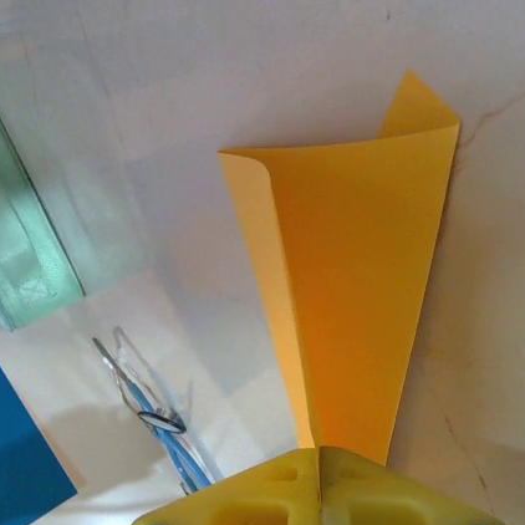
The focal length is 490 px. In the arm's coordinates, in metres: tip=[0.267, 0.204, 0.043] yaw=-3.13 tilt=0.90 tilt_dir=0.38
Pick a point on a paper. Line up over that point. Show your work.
Paper: pixel (339, 220)
Going straight down, the gripper lands at: (434, 383)
Offset right in the image: about -0.025 m
Offset up in the image: about 0.034 m
Image right, in the arm's axes = (cos(yaw), sin(yaw)) = (cos(-3.13), sin(-3.13)) = (-1.000, -0.012)
Image up, in the arm's axes = (-sin(yaw), cos(yaw)) = (0.012, -1.000)
Move = offset right * image right + offset up * image up = -0.025 * (-1.000, -0.012) + 0.034 * (0.012, -1.000) = (0.025, -0.034) m
Goal = tip + move = (0.267, 0.204) + (0.025, -0.034) = (0.292, 0.170) m
Length of the move = sqrt(0.025^2 + (-0.034)^2) = 0.042 m
Lined up before moving (within 0.02 m)? 0.042 >= 0.02, so no
